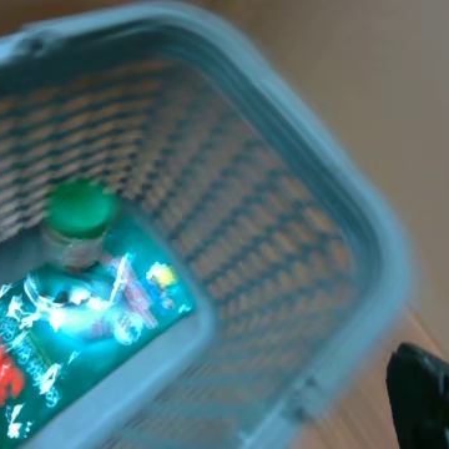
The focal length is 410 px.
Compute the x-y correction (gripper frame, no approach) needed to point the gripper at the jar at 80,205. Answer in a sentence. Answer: The sideways and vertical offset from the gripper's axis to the jar at 80,205 is 9.7 centimeters left and 7.8 centimeters down.
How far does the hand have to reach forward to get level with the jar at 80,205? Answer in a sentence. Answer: In the pointing direction, the distance still to close between the jaws and the jar at 80,205 is 27.8 centimeters.
